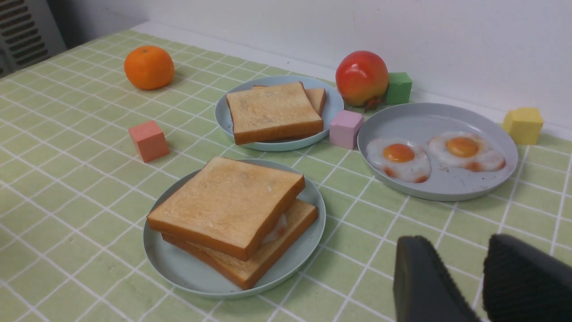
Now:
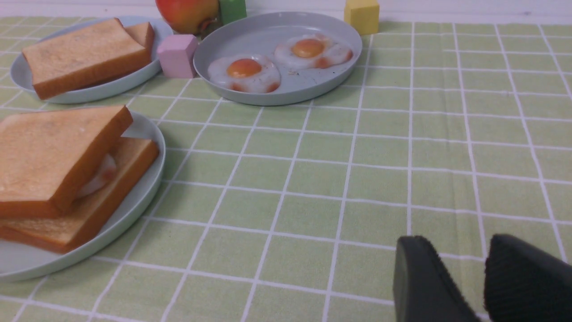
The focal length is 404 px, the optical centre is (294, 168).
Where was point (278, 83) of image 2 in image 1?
[427, 176]
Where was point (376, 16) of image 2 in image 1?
[538, 131]
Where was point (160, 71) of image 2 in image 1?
[326, 137]
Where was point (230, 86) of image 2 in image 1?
[384, 170]
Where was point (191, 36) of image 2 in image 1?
[360, 115]
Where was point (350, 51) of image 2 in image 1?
[504, 160]
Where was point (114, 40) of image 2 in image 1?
[297, 104]
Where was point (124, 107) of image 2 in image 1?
[302, 175]
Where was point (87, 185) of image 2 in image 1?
[266, 237]
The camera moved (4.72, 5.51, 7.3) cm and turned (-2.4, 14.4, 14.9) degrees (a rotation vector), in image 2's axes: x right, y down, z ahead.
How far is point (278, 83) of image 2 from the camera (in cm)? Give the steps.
Match in image 1: (427, 176)
Lens distortion: small
Without the rotation = (427, 176) rotated by (2.4, -14.4, -14.9) degrees = (318, 139)
Parallax in y = 139 - 83 = 56 px
Pixels from centre = 139 - 168 = -29 px
Depth = (focal length · move down - pixels from centre · move ahead) / parallax = (404 · 5.51 - (-29) · 7.3) / 56 = (2226.04 - (-211.7)) / 56 = 2437.74 / 56 = 43.5 cm
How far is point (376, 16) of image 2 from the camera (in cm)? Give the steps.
Match in image 1: (538, 131)
Lens distortion: small
Without the rotation = (538, 131) rotated by (2.4, -14.4, -14.9) degrees = (400, 75)
Parallax in y = 75 - 16 = 59 px
Pixels from centre = 75 - 168 = -93 px
Depth = (focal length · move down - pixels from centre · move ahead) / parallax = (404 · 5.51 - (-93) · 7.3) / 59 = (2226.04 - (-678.9)) / 59 = 2904.94 / 59 = 49.2 cm
